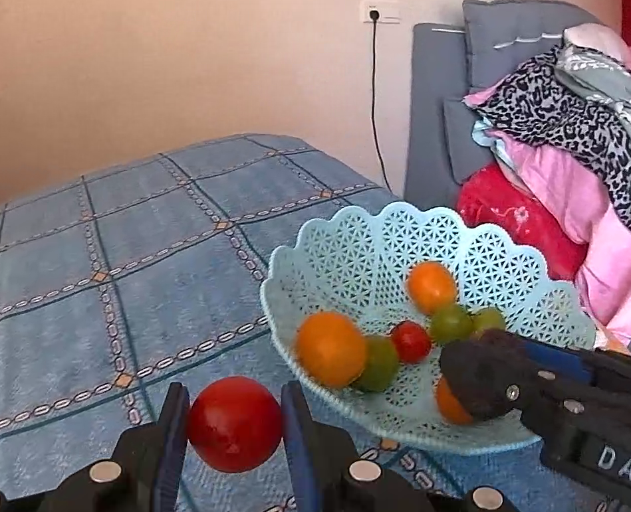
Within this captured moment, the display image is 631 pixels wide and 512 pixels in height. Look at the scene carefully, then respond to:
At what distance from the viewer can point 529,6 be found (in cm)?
137.1

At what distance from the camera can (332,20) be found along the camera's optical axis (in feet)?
4.085

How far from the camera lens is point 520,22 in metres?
1.345

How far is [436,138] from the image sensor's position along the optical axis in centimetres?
153.1

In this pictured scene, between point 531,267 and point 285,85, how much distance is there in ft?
3.873

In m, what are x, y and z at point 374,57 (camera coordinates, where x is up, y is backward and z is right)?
(0.738, -1.397, 0.248)

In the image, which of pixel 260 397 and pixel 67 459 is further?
pixel 67 459

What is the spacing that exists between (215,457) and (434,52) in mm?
1648

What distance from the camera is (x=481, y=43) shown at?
1.318 metres

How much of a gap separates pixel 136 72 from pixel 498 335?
1.169m

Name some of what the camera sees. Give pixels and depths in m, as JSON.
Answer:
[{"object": "red tomato", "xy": [233, 424], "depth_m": 0.103}, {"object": "light-blue lattice basket", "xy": [344, 250], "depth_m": 0.311}, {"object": "blue checked cover", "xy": [4, 316], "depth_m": 0.281}]

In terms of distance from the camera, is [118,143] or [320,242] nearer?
[320,242]

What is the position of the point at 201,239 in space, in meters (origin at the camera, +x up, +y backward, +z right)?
(0.016, -0.377, -0.108)

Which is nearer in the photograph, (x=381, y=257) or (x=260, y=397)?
(x=260, y=397)

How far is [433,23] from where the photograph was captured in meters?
1.428

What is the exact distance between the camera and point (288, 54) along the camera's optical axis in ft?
4.046

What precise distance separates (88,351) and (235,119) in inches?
44.21

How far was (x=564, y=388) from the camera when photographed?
0.111m
